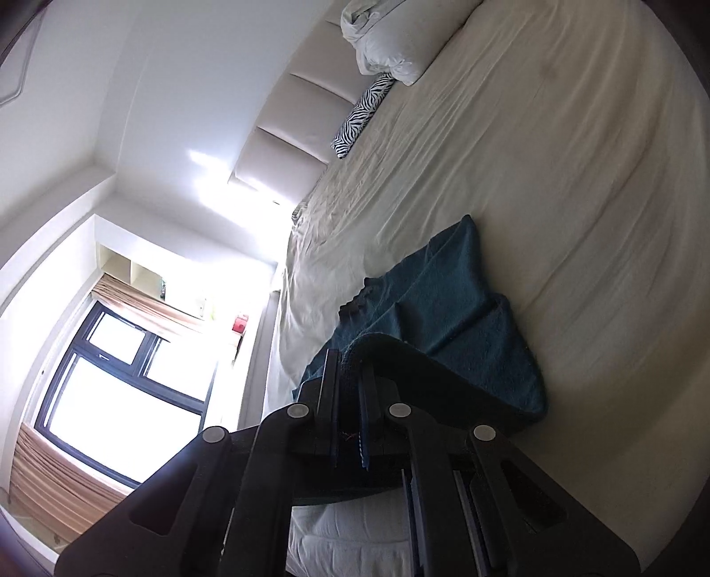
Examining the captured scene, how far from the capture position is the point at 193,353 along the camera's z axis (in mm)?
2258

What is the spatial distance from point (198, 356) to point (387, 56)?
2670 mm

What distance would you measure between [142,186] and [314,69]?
1816mm

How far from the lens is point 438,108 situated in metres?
0.590

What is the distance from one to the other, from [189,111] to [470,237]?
2.249 m

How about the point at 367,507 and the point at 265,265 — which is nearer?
the point at 367,507

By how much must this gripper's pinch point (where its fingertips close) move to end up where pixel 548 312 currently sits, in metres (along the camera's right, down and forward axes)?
(0.194, -0.010, 0.081)

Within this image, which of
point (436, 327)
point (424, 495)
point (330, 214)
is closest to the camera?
point (424, 495)

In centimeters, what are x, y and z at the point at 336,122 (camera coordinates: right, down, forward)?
(-7.0, -108.2, 160.0)

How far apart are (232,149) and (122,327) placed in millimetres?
1952

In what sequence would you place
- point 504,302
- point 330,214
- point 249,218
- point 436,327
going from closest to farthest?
point 504,302
point 436,327
point 330,214
point 249,218

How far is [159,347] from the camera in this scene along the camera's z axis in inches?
81.61

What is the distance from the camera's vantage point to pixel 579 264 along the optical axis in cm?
19.0

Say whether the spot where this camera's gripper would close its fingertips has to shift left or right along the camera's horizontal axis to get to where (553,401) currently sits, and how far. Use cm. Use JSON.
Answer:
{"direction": "right", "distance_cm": 17.9}

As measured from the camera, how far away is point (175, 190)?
195.7 centimetres

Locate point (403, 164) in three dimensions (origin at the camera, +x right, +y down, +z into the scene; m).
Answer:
(0.151, -0.320, 0.669)

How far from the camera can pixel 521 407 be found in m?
0.195

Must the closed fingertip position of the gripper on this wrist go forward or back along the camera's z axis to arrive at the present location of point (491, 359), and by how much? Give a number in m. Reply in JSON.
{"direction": "forward", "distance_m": 0.121}

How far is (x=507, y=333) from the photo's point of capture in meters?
0.242

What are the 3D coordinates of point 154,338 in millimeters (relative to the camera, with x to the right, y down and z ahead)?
(-1829, 518, 2100)

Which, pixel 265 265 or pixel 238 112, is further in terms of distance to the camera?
pixel 265 265

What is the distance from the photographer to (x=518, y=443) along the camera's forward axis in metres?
0.179

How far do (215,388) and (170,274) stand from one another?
3.551 ft

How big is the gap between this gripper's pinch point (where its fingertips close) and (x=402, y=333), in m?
0.286

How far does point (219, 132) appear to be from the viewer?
5.576 feet

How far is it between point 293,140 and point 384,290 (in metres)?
1.606

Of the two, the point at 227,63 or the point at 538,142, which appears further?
the point at 227,63
